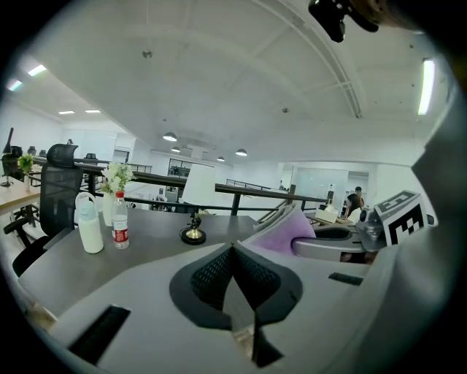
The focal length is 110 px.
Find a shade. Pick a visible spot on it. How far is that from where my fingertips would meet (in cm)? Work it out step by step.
Where the fingertips would meet: pixel (241, 237), depth ≈ 11.0 cm
Shade: pixel (200, 187), depth ≈ 46.2 cm
Ahead = object depth − fingertip depth = 46.2 − 11.0 = 35.2 cm
Right of the fingertips ≈ -15.1 cm
Down from the fingertips ≈ -5.0 cm
Straight-line distance = √(ahead² + right² + down²) = √(35.2² + (-15.1)² + (-5.0)²) = 38.6 cm
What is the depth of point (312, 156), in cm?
306.4
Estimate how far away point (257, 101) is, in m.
2.834
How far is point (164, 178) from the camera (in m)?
0.813
